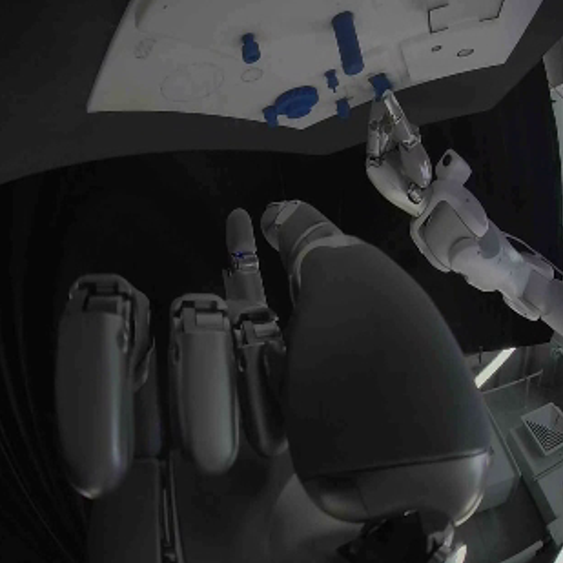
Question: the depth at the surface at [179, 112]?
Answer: The surface at [179, 112] sits about 243 millimetres away.

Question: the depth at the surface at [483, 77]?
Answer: The surface at [483, 77] sits about 284 millimetres away.

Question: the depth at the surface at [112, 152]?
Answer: The surface at [112, 152] sits about 258 millimetres away.

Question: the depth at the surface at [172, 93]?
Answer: The surface at [172, 93] sits about 202 millimetres away.

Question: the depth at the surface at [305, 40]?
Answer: The surface at [305, 40] sits about 165 millimetres away.

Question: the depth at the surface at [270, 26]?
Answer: The surface at [270, 26] sits about 137 millimetres away.

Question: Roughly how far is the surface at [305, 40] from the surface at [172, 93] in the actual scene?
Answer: Around 133 millimetres.

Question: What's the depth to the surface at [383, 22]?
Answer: Looks like 157 millimetres.

